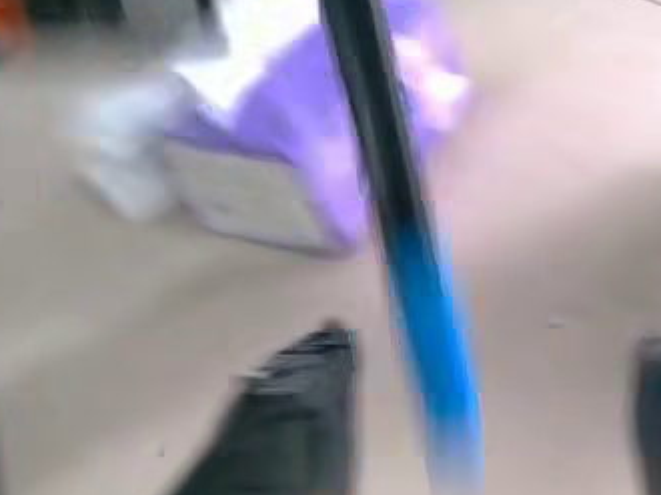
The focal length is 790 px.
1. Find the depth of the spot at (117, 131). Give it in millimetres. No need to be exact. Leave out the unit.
364
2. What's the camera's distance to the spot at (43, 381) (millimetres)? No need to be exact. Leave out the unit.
351
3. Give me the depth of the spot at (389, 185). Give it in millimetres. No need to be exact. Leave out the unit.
126
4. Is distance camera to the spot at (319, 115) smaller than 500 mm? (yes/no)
yes
